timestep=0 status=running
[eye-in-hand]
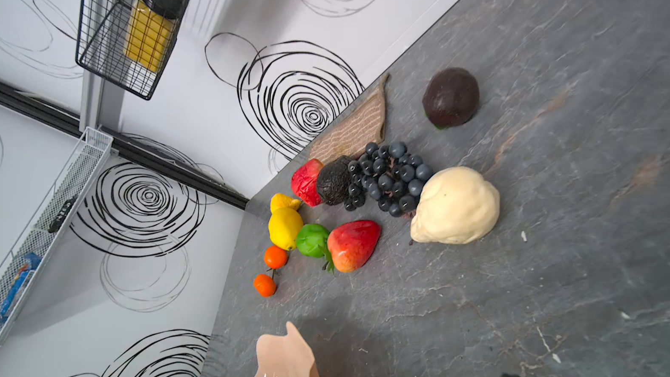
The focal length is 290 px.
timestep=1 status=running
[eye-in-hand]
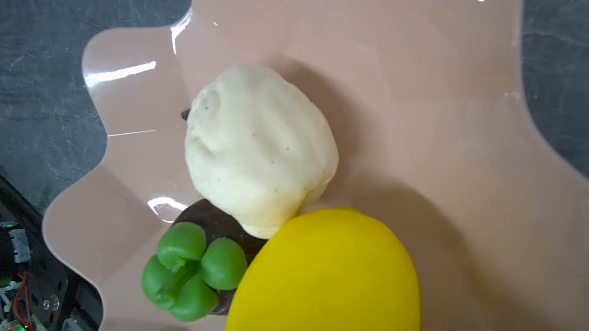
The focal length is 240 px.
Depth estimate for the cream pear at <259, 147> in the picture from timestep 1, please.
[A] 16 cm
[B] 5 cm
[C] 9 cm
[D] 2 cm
[C]
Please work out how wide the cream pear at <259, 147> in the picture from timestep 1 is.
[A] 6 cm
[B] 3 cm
[A]
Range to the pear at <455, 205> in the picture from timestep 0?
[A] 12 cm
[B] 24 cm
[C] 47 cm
[B]
